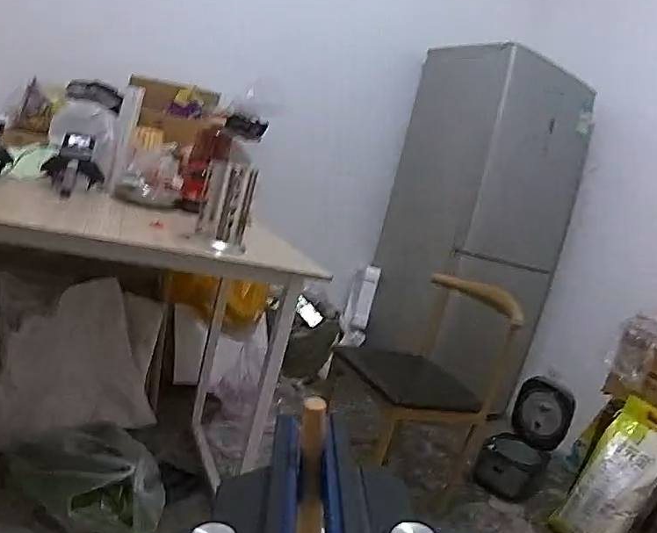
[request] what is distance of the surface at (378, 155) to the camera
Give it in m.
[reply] 2.50
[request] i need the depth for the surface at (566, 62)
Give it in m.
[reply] 2.47
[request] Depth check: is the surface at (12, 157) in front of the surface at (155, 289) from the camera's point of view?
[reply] yes
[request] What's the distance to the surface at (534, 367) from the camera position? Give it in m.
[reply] 2.42
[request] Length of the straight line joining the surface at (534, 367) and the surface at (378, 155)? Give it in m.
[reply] 1.24
